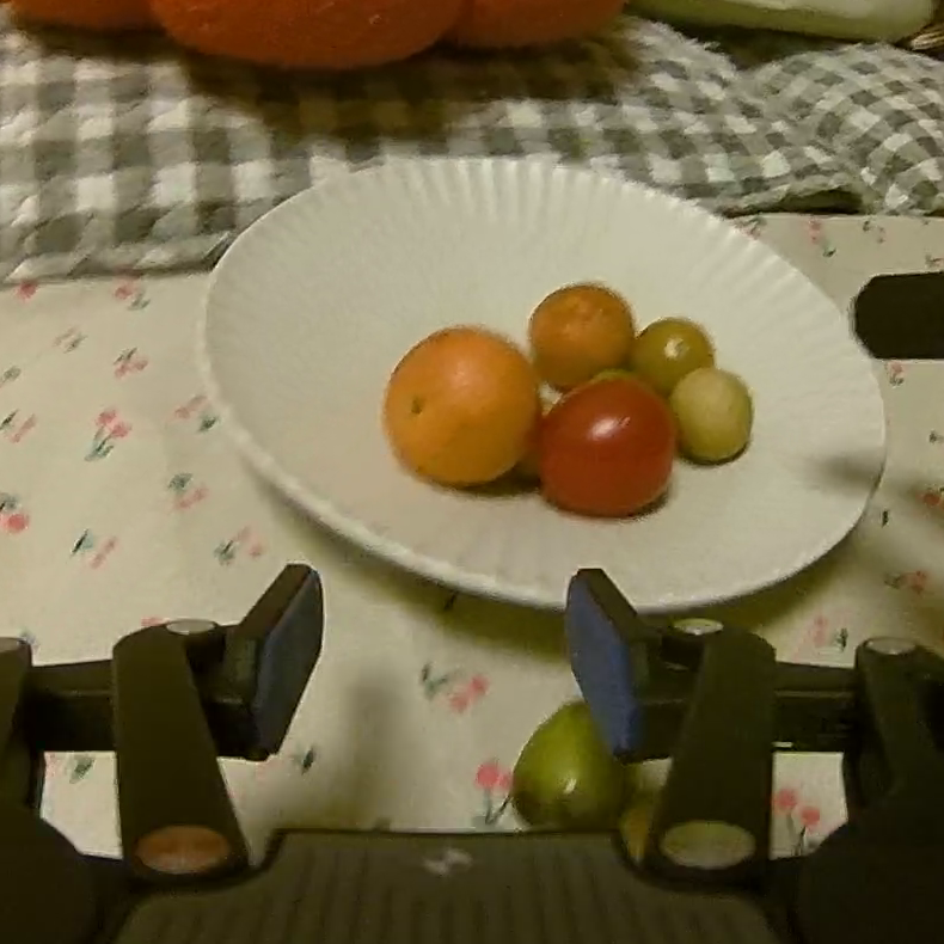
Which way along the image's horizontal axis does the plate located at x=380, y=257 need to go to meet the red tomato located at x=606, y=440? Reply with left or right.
Right
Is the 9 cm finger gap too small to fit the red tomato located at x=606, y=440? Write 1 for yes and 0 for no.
0
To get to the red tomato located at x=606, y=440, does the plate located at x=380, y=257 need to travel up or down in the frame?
Down
